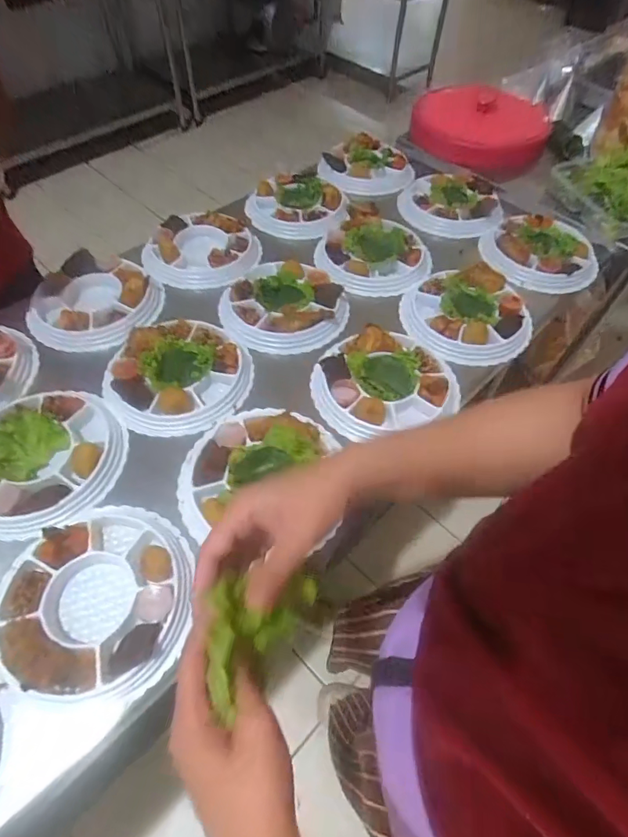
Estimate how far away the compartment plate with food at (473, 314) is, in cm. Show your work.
Endpoints: (399, 314), (530, 315)
True size: about 23.3 cm
Apparent size = sqrt((530 - 399)^2 + (315 - 314)^2) = 131 px
Focal length: about 450 px
Depth = focal length * true size / apparent size = 450 * 23.3 / 131 = 80.0 cm
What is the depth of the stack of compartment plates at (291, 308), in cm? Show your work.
Endpoints: (217, 308), (349, 308)
True size: about 23.6 cm
Apparent size = 349 - 217 = 132 px
Depth = focal length * true size / apparent size = 450 * 23.6 / 132 = 80.5 cm
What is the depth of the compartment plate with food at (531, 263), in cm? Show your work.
Endpoints: (478, 240), (598, 266)
True size: about 24.9 cm
Apparent size = sqrt((598 - 478)^2 + (266 - 240)^2) = 123 px
Depth = focal length * true size / apparent size = 450 * 24.9 / 123 = 91.1 cm
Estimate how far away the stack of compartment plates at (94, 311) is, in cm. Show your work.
Endpoints: (26, 324), (164, 289)
True size: about 25.5 cm
Apparent size = sqrt((164 - 26)^2 + (324 - 289)^2) = 142 px
Depth = focal length * true size / apparent size = 450 * 25.5 / 142 = 80.8 cm
